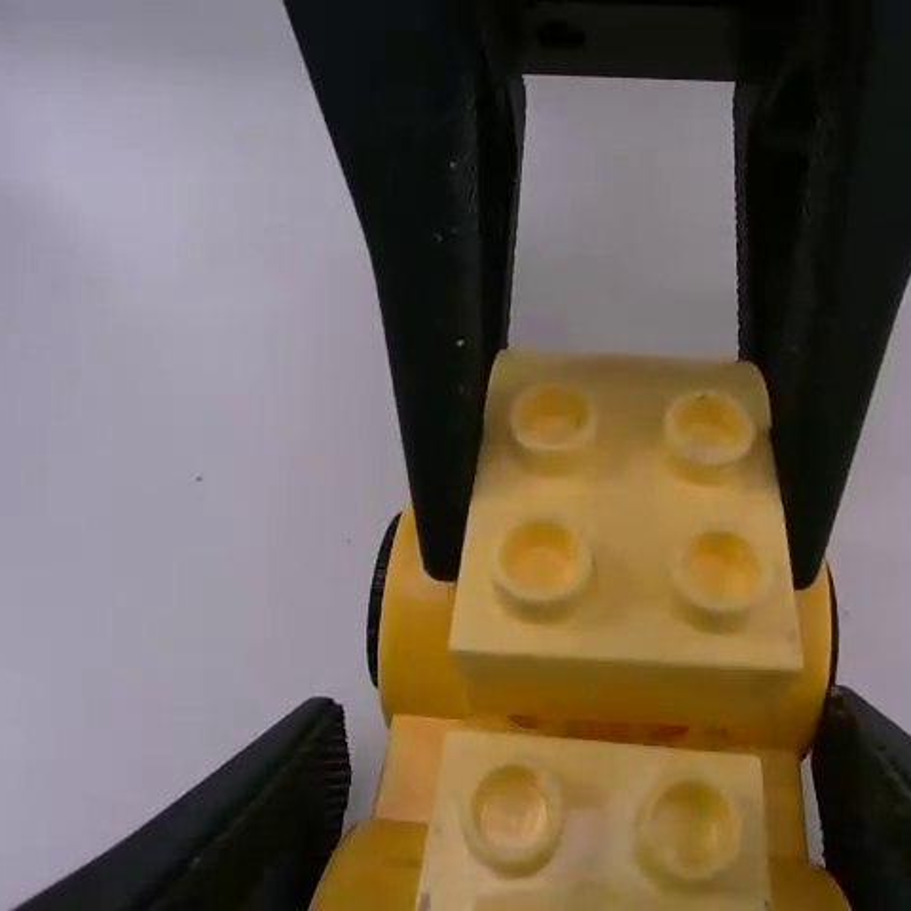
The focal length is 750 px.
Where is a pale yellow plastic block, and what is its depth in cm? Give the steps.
Location: (549, 824)
Opposite edges: (431, 820), (762, 820)
Size in pixels = 762 - 431 = 331 px
True size ≈ 3.0 cm
Distance from the camera = focal length * true size / size in pixels = 750 * 3.0 / 331 = 6.8 cm
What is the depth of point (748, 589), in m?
0.069
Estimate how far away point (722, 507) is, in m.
0.074
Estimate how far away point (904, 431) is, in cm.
14.5
